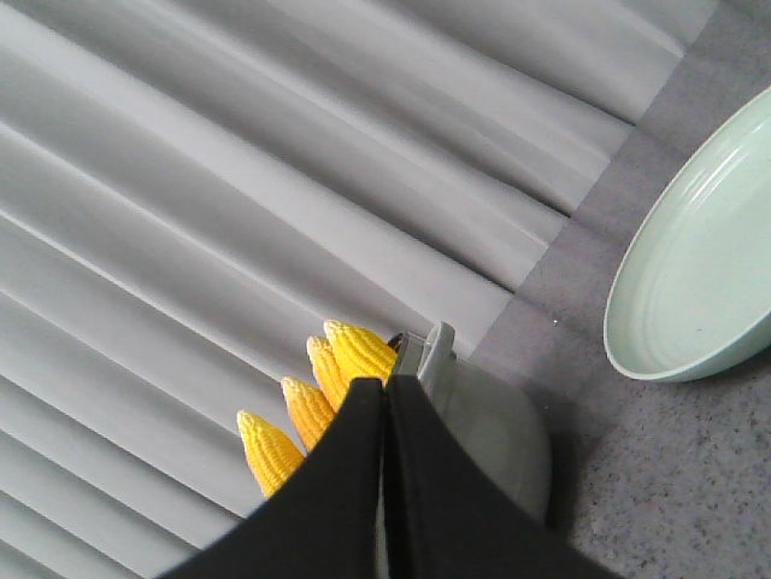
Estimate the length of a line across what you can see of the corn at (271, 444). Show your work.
Actual size ≈ 3.8 cm
Opposite edges: (246, 457), (287, 437)
Size in pixels = √((287 − 246)² + (457 − 437)²) = 46 px
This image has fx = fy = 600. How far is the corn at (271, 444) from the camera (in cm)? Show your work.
Depth = focal length × actual size / size in pixels = 600 × 3.8 / 46 = 49.6 cm
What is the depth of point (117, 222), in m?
0.878
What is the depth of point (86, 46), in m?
0.777
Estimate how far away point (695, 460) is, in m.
0.287
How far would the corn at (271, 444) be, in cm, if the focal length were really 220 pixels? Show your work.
Depth = focal length × actual size / size in pixels = 220 × 3.8 / 46 = 18.2 cm
